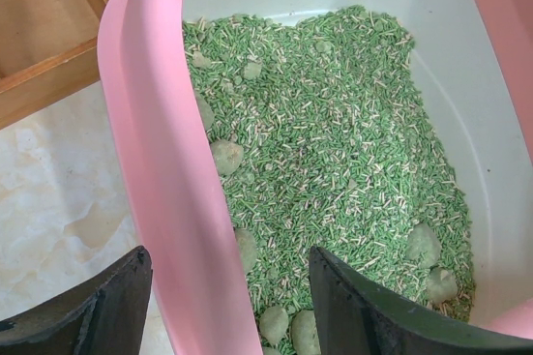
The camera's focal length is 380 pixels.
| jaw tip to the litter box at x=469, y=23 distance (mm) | 267 |
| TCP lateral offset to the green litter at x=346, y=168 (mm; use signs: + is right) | 85 |
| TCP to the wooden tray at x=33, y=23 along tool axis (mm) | 200 |
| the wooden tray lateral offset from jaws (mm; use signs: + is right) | -147 |
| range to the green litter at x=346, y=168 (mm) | 279 |
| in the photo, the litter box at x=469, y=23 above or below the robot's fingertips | above |
